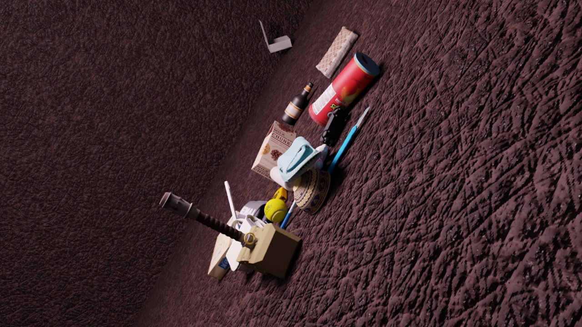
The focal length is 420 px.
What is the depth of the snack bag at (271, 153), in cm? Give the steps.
Edges: (287, 125), (260, 175)
Physical size parallel to the image plane: about 20.3 cm
Size in pixels = sqrt((287 - 260)^2 + (175 - 125)^2) = 57 px
Depth = focal length * physical size / size in pixels = 420 * 20.3 / 57 = 149.6 cm
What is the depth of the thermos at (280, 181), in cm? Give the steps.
Edges: (270, 169), (294, 190)
Physical size parallel to the image plane: about 9.8 cm
Size in pixels = sqrt((294 - 270)^2 + (190 - 169)^2) = 32 px
Depth = focal length * physical size / size in pixels = 420 * 9.8 / 32 = 128.6 cm
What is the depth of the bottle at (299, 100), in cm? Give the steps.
Edges: (311, 82), (285, 122)
Physical size parallel to the image plane: about 18.8 cm
Size in pixels = sqrt((311 - 285)^2 + (122 - 82)^2) = 48 px
Depth = focal length * physical size / size in pixels = 420 * 18.8 / 48 = 164.5 cm
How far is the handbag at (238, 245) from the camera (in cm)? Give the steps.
Edges: (250, 214), (232, 270)
Physical size parallel to the image plane: about 17.5 cm
Size in pixels = sqrt((250 - 232)^2 + (270 - 214)^2) = 59 px
Depth = focal length * physical size / size in pixels = 420 * 17.5 / 59 = 124.6 cm
